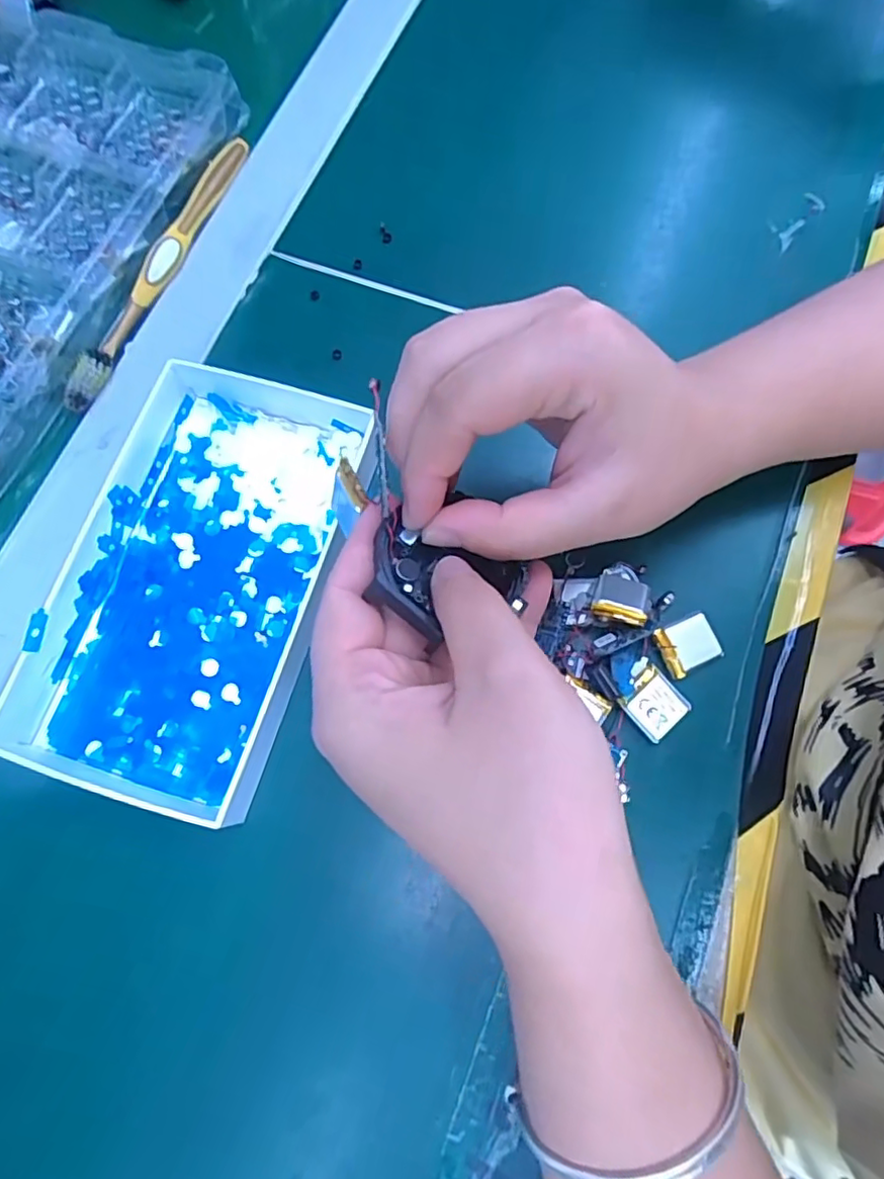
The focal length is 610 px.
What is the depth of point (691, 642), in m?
0.25
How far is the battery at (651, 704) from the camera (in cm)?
24.4
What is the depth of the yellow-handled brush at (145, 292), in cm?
31.4
